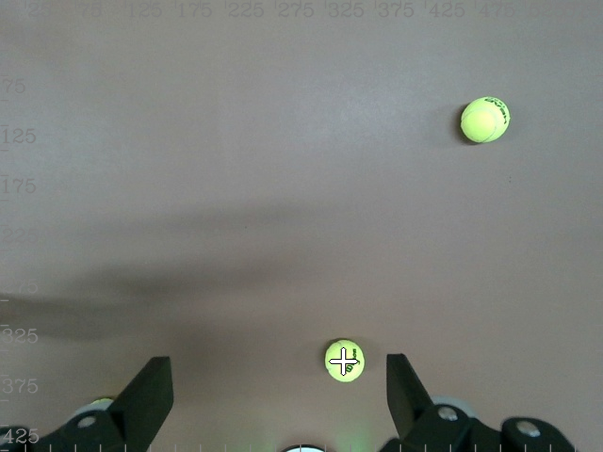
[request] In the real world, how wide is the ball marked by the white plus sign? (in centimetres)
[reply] 7
